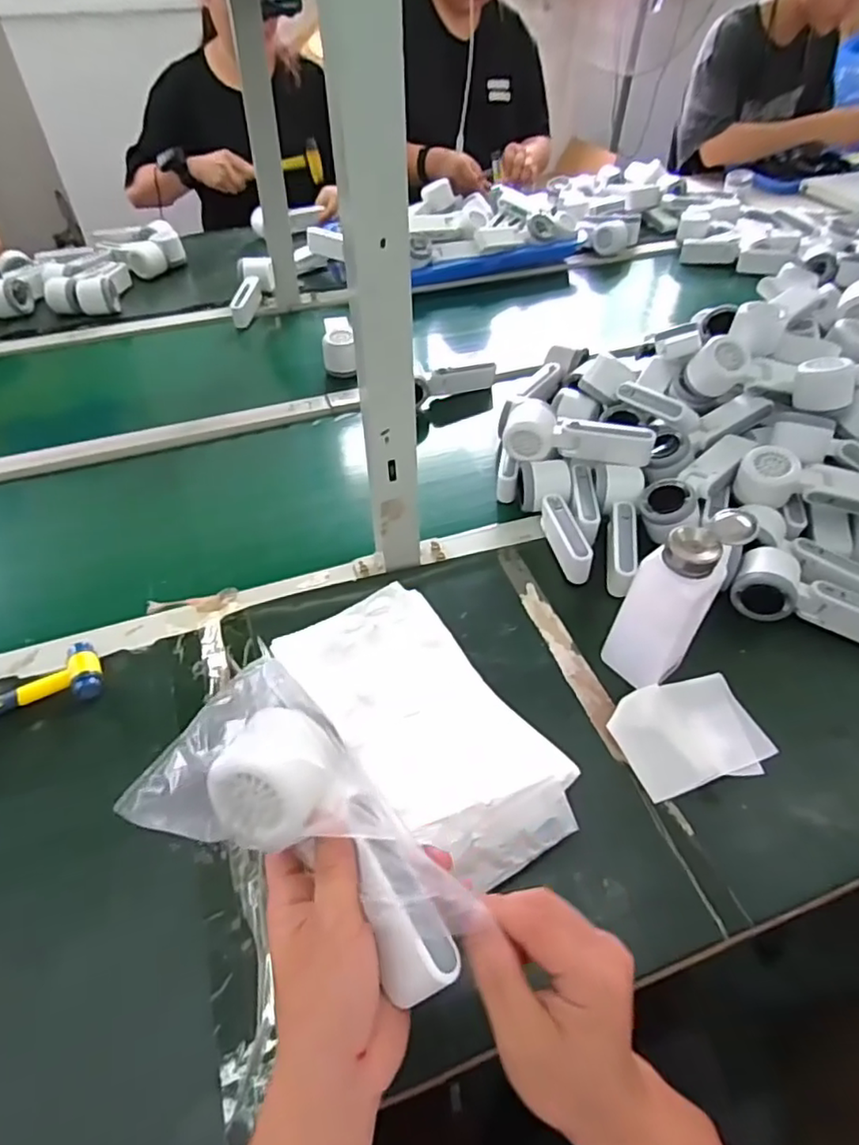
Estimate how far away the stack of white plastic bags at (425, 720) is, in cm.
50.6
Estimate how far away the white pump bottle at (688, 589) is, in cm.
53.1
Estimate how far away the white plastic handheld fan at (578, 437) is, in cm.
73.6
